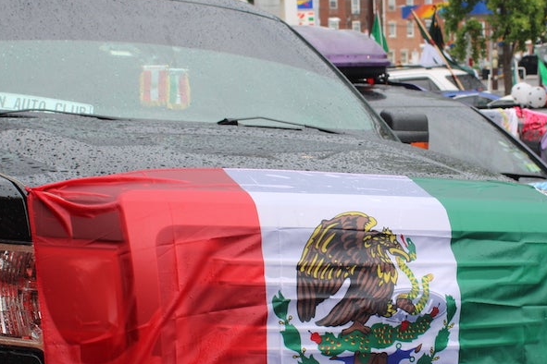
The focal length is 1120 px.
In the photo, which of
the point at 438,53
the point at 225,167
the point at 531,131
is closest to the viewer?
the point at 225,167

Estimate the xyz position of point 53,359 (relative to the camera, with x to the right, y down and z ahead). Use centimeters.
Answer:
(-46, 38, 239)

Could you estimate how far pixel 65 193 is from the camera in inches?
97.5

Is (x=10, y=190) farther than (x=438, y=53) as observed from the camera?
No

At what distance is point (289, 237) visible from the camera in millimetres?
2480

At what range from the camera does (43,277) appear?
2.42m

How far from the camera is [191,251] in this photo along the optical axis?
2.41m

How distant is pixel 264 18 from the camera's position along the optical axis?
4.71m

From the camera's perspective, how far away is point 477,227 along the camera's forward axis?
2.64m

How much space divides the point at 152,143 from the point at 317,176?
0.63m

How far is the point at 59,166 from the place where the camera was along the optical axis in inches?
112

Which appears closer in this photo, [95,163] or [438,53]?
[95,163]

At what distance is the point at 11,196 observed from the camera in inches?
99.4

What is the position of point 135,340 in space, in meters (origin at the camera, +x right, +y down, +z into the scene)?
(-0.29, 0.33, 2.35)

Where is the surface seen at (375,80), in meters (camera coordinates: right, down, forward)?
(1.03, -1.02, 11.23)

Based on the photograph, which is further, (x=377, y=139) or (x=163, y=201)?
(x=377, y=139)

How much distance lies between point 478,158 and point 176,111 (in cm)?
390

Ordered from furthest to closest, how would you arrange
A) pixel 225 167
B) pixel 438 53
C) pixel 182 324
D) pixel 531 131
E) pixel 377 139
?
pixel 438 53 → pixel 531 131 → pixel 377 139 → pixel 225 167 → pixel 182 324

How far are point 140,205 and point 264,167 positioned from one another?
0.55 metres

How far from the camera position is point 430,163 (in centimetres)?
335

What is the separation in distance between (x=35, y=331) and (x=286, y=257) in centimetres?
57

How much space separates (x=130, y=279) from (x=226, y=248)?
0.22 meters

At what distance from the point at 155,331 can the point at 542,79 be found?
41.8ft
